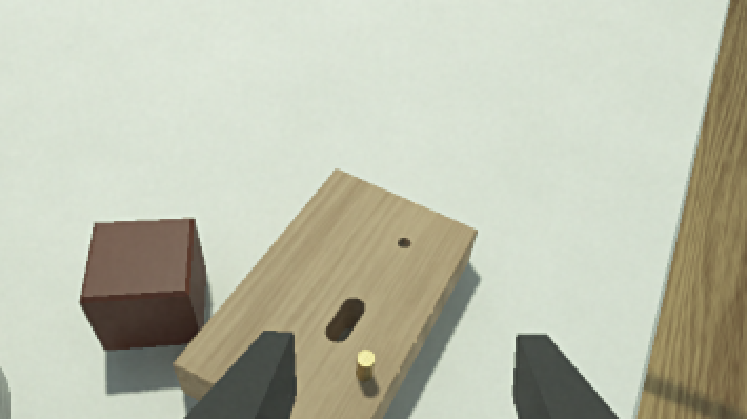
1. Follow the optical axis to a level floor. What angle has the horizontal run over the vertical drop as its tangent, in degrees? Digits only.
41
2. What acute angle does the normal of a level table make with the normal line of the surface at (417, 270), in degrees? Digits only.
0
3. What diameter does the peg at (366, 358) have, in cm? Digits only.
0.5
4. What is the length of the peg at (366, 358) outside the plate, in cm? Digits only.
1.0
